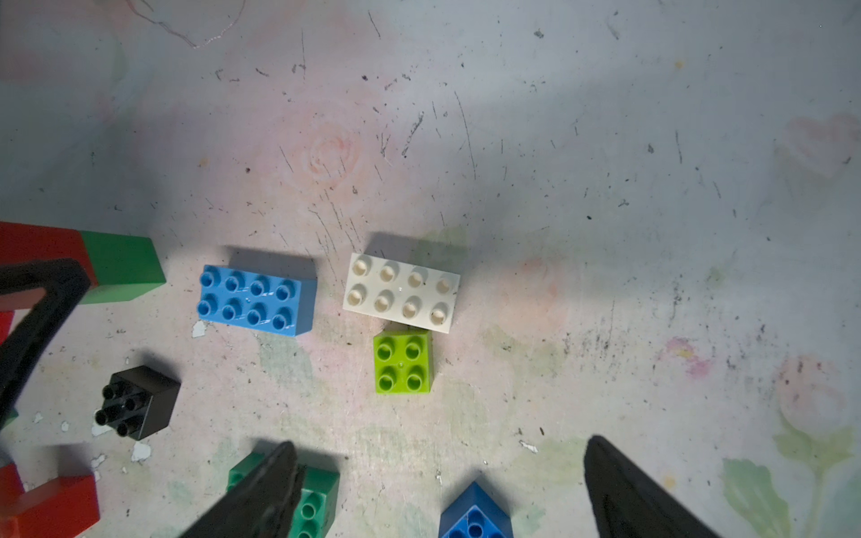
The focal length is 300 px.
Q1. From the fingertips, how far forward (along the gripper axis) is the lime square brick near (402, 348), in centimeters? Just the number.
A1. 7.8

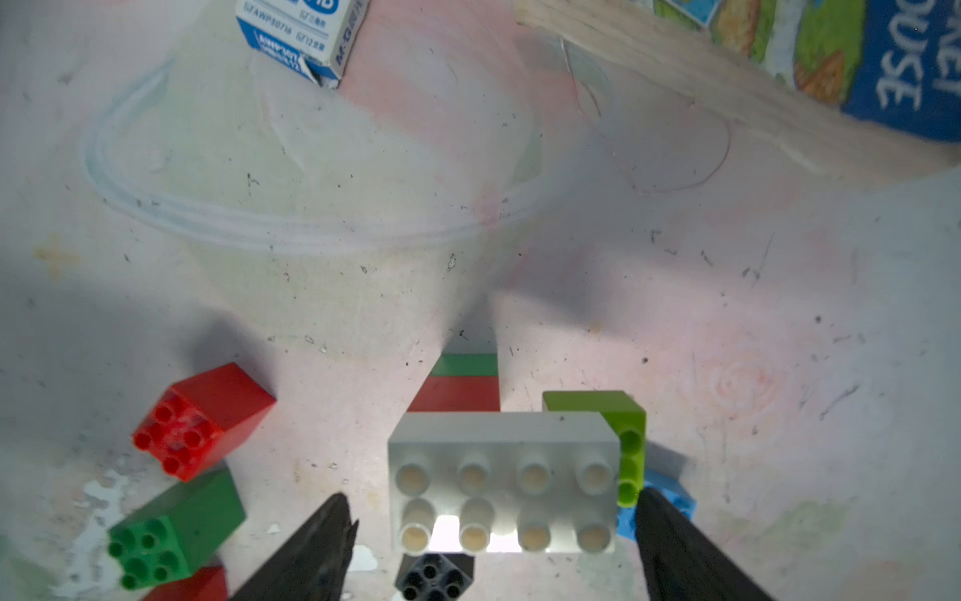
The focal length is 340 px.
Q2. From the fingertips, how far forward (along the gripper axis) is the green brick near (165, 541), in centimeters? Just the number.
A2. 3.5

